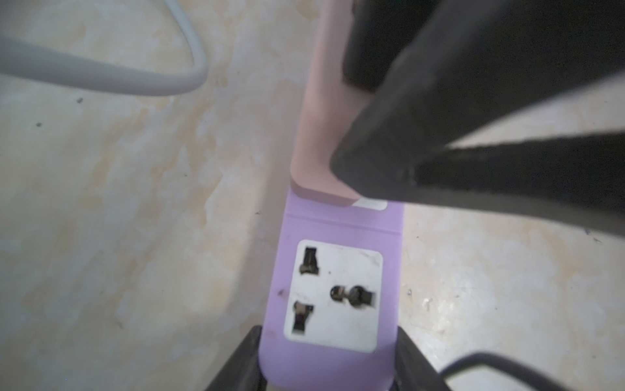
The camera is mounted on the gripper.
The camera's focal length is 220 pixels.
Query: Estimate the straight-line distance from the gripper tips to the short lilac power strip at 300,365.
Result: Approx. 1.1 inches.
